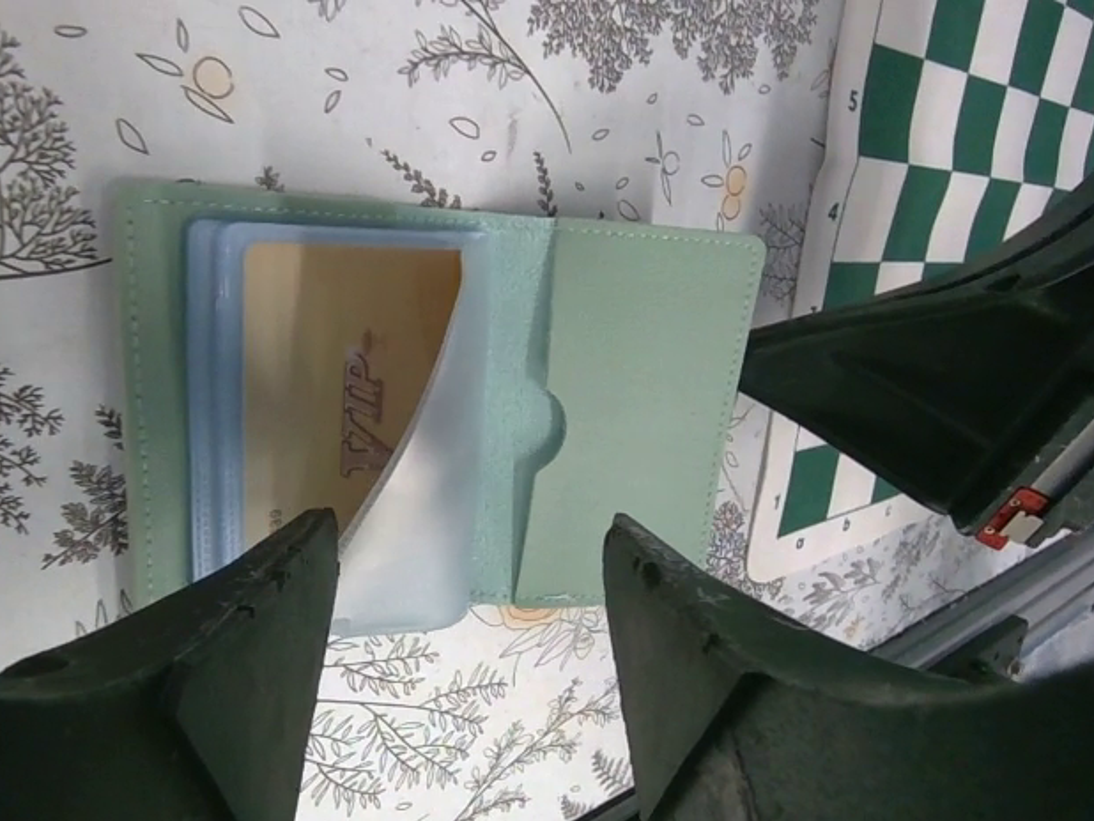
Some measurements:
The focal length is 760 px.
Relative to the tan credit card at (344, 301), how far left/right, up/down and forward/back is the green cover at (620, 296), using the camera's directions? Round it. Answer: 0.06m to the right, 0.01m up and 0.03m forward
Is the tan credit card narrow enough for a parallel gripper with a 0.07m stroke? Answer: Yes
